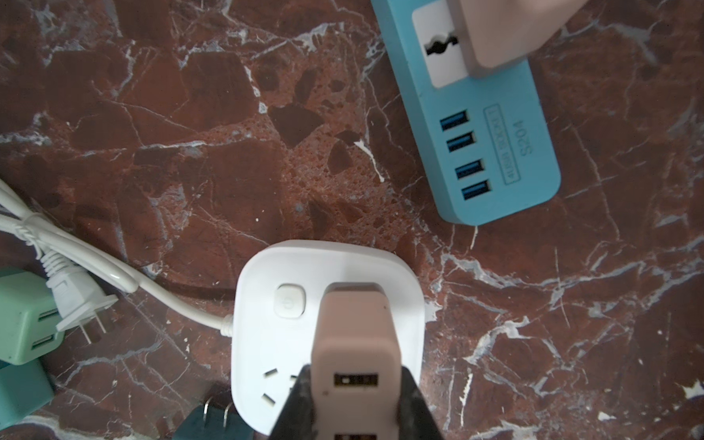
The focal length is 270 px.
The distance between the lens and the point at (422, 23) is 12.1 cm.
Taking depth into account, the point at (586, 358) and the point at (121, 318) are 29.0 cm apart.
Measured in 3D, the distance from the point at (422, 23) to the point at (500, 5) is 4.3 cm.
The front-to-back separation from the point at (500, 5) back to the point at (586, 358) is 6.9 cm.
From where the picture was taken, the point at (108, 282) is about 16.2 cm away.
The camera is separated from the point at (121, 318) by 17.6 cm.
Of the point at (372, 140) and the point at (252, 339), the lower depth value goes to the point at (252, 339).
